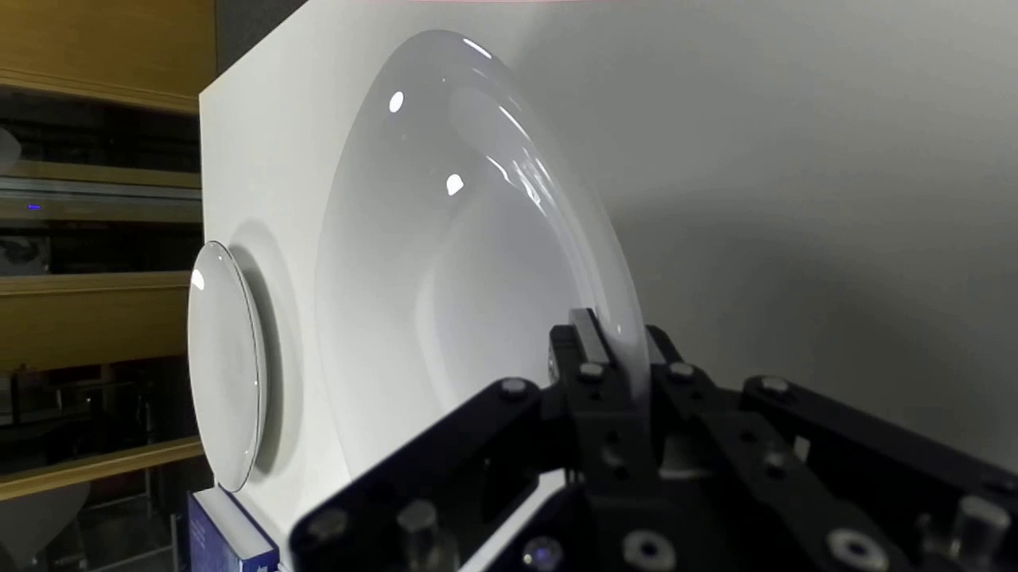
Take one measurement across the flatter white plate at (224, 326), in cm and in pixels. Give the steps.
Actual size ≈ 22.9 cm
Edge pixels: (215, 242), (239, 488)
Size in the image = √((239 - 215)² + (488 - 242)²) = 247 px
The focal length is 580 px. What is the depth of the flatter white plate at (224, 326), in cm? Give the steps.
Distance from the camera = focal length × actual size / size in the image = 580 × 22.9 / 247 = 53.8 cm
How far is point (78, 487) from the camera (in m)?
2.20
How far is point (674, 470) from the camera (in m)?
0.11
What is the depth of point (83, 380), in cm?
352.9
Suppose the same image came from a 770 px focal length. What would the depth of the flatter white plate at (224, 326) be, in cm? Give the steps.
Distance from the camera = focal length × actual size / size in the image = 770 × 22.9 / 247 = 71.4 cm
